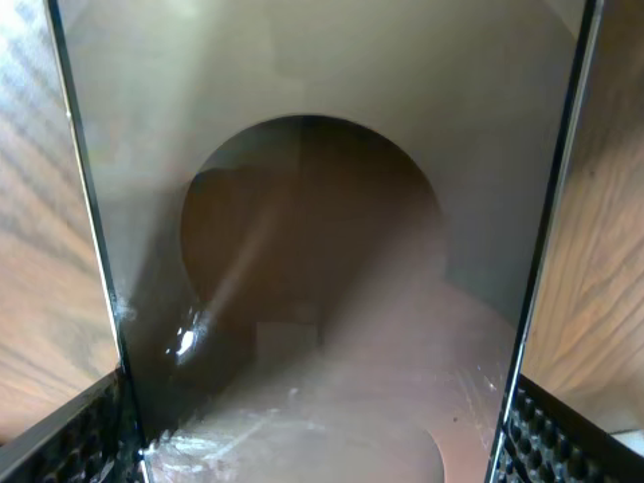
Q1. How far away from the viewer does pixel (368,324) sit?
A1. ~0.079 meters.

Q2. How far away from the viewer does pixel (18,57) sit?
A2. ~0.091 meters.

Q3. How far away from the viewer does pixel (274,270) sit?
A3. ~0.076 meters.

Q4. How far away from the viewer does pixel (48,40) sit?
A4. ~0.089 meters.

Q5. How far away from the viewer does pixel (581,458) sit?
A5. ~0.069 meters.

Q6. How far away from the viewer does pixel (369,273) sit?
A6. ~0.076 meters.

